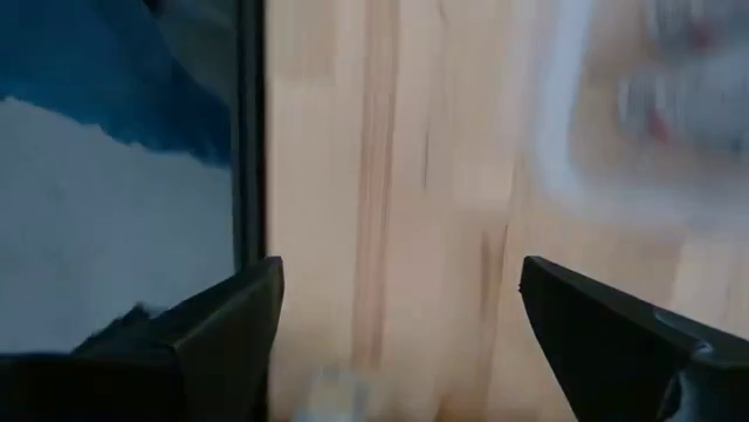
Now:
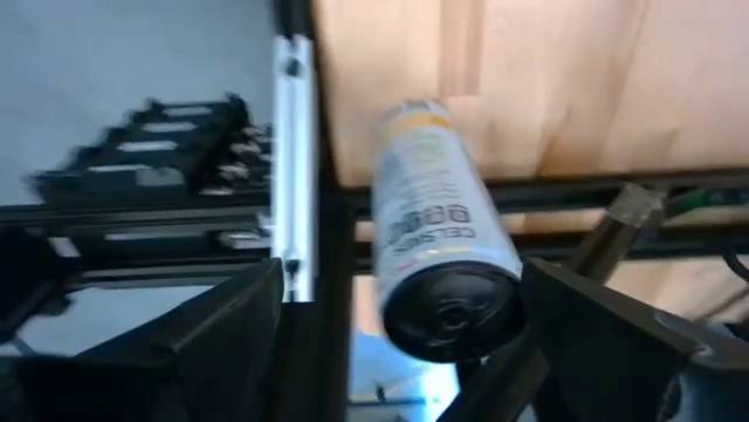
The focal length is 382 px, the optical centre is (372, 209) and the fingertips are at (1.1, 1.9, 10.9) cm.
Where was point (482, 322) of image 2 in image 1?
out of view
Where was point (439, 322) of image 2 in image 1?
out of view
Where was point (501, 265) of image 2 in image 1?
out of view
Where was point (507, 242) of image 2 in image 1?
out of view
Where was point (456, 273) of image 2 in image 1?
out of view
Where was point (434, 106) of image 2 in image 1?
[343, 380]
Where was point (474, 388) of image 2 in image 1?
out of view
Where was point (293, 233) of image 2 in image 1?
out of view
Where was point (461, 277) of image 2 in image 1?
out of view
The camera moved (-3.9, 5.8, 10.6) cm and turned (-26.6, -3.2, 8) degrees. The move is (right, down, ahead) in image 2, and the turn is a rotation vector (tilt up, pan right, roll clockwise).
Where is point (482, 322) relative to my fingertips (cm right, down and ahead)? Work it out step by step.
Same point in image 1: out of view, so can't triangulate
Depth by eye ≈ 13.3 cm
Right of the camera = (x - centre x) * depth / focal length = (482 - 372) * 13.3 / 382 = 3.8 cm
Down from the camera = (y - centre y) * depth / focal length = (322 - 209) * 13.3 / 382 = 3.9 cm
From the fingertips = (right, down, depth) - fingertips = (3.8, 3.9, 13.3) - (1.1, 1.9, 10.9) = (2.7, 2.0, 2.4) cm
Is that point where the fingertips would close? no
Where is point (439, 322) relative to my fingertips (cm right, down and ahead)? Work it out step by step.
Same point in image 1: out of view, so can't triangulate
Depth by eye ≈ 13.3 cm
Right of the camera = (x - centre x) * depth / focal length = (439 - 372) * 13.3 / 382 = 2.3 cm
Down from the camera = (y - centre y) * depth / focal length = (322 - 209) * 13.3 / 382 = 3.9 cm
From the fingertips = (right, down, depth) - fingertips = (2.3, 3.9, 13.3) - (1.1, 1.9, 10.9) = (1.2, 2.0, 2.4) cm
Is that point where the fingertips would close? no
